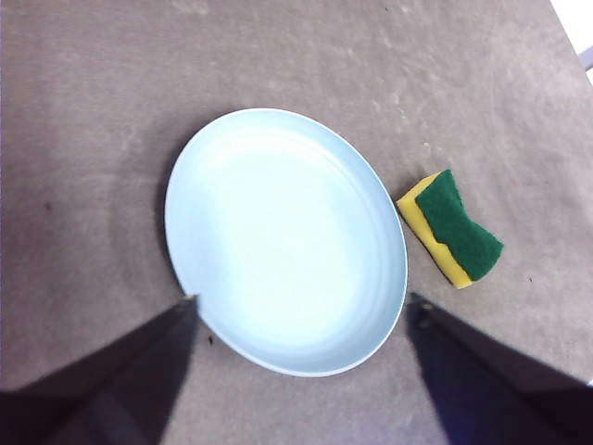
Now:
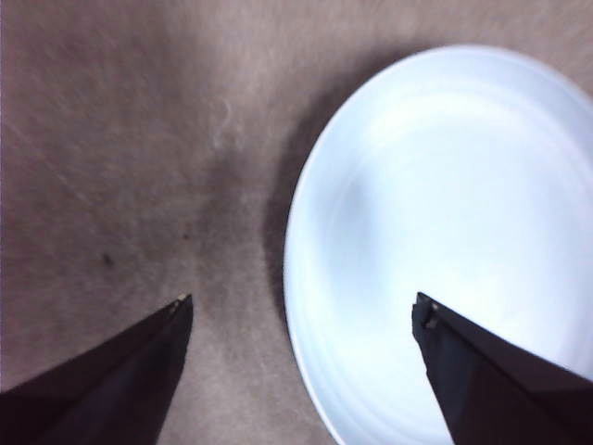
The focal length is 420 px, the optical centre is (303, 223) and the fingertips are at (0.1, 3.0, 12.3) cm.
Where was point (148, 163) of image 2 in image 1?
[79, 153]
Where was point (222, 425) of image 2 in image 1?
[120, 318]
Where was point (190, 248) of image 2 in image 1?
[103, 206]
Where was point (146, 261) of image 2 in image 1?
[73, 210]
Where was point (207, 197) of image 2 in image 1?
[116, 177]
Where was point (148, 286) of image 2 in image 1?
[73, 225]
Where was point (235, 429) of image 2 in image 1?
[129, 322]
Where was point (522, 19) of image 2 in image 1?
[319, 107]
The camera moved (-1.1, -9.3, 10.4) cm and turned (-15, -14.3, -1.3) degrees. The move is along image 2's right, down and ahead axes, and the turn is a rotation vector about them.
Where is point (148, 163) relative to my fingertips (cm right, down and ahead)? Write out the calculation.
Match in image 1: (79, 153)
Lens distortion: small
Corrected for the turn = (79, 153) rotated by (15, 14.3, 1.3) degrees = (191, 41)
Parallax in y = 41 − 163 = -122 px
Pixels from centre = 41 − 223 = -182 px
Depth = (focal length × move down − pixels from centre × move ahead) ÷ parallax = (420 × (-9.3) − (-182) × 10.4) ÷ (-122) = (-3906 − (-1892.8)) ÷ (-122) = -2013.2 ÷ (-122) = 16.5 cm
Right of the camera = (x − centre x) × depth ÷ focal length = (148 − 303) × 16.5 ÷ 420 = -6.1 cm
Down from the camera = (y − centre y) × depth ÷ focal length = (163 − 223) × 16.5 ÷ 420 = -2.4 cm
From the fingertips = (right, down, depth) − fingertips = (-6.1, -2.4, 16.5) − (0.1, 3.0, 12.3) = (-6.2, -5.4, 4.2) cm
If I closed now, would that point be between the fingertips? no
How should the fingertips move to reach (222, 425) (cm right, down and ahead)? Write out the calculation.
Match in image 1: (120, 318)
Lens distortion: small
Corrected for the turn = (120, 318) rotated by (15, 14.3, 1.3) degrees = (237, 201)
Parallax in y = 201 − 425 = -224 px
Pixels from centre = 201 − 223 = -22 px
Depth = (focal length × move down − pixels from centre × move ahead) ÷ parallax = (420 × (-9.3) − (-22) × 10.4) ÷ (-224) = (-3906 − (-228.8)) ÷ (-224) = -3677.2 ÷ (-224) = 16.4 cm
Right of the camera = (x − centre x) × depth ÷ focal length = (222 − 303) × 16.4 ÷ 420 = -3.2 cm
Down from the camera = (y − centre y) × depth ÷ focal length = (425 − 223) × 16.4 ÷ 420 = 7.9 cm
From the fingertips = (right, down, depth) − fingertips = (-3.2, 7.9, 16.4) − (0.1, 3.0, 12.3) = (-3.3, 4.9, 4.1) cm
If I closed now, would that point be between the fingertips? no
